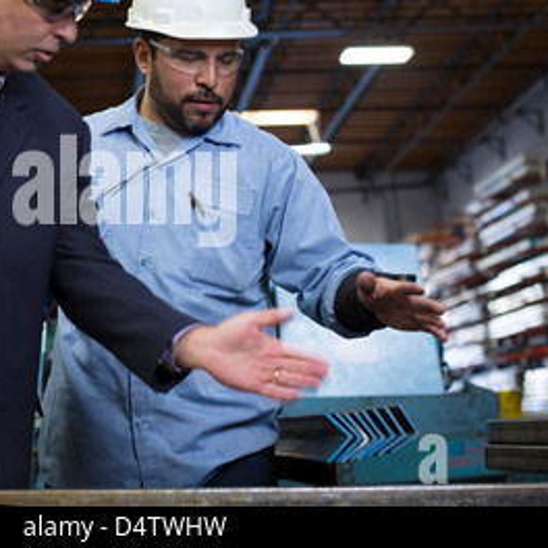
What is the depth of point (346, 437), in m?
2.615
